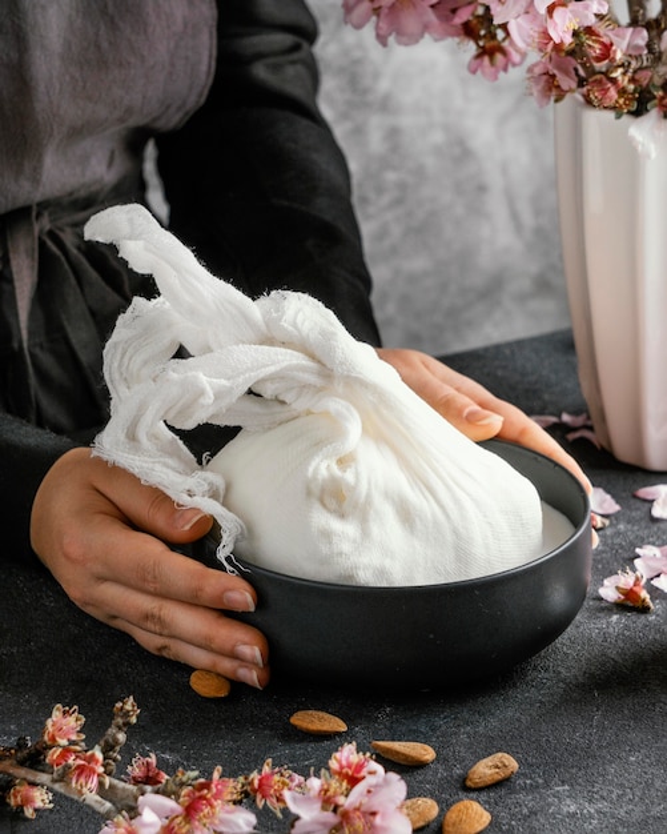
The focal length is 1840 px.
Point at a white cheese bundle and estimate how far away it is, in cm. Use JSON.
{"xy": [297, 433], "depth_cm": 80.7}
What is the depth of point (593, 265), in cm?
103.6
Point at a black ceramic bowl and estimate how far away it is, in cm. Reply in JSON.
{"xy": [430, 612], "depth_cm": 76.8}
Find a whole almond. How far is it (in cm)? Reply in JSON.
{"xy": [405, 752], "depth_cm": 77.1}
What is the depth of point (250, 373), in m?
0.80
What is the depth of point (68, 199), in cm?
109.8
